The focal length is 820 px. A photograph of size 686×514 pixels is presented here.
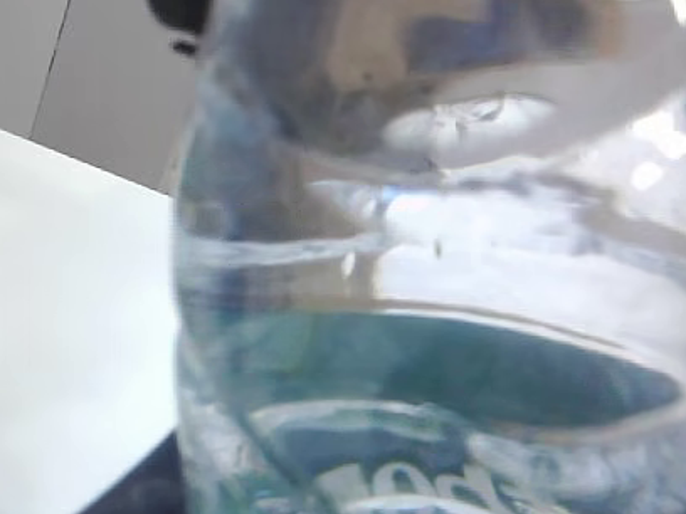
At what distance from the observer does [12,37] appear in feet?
5.778

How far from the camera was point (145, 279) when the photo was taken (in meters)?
0.580

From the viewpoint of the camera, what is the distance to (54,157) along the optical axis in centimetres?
66.7

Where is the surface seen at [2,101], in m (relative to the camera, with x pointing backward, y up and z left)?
(-1.841, 0.336, 0.727)

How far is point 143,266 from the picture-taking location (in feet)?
1.943

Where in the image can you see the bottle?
(486, 257)

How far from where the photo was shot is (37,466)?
423 mm

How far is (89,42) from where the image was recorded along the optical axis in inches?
72.68

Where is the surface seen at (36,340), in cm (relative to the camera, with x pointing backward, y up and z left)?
(-49.4, -4.7, 17.4)

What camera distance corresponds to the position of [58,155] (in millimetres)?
671

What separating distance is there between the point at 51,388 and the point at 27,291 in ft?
0.276

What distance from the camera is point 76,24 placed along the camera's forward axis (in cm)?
182.0
